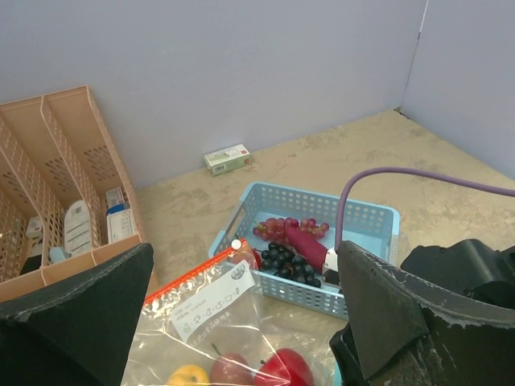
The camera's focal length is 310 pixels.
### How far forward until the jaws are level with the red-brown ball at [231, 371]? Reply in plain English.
Roughly 0.025 m ahead of the tips.

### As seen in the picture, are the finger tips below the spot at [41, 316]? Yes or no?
No.

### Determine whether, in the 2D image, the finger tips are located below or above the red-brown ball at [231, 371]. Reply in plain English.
The finger tips appear above the red-brown ball at [231, 371] in the 2D image.

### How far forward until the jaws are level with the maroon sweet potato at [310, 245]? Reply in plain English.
Roughly 0.231 m ahead of the tips.

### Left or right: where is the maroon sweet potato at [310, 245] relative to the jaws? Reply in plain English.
Right, no doubt.

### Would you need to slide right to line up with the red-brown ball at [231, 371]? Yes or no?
No

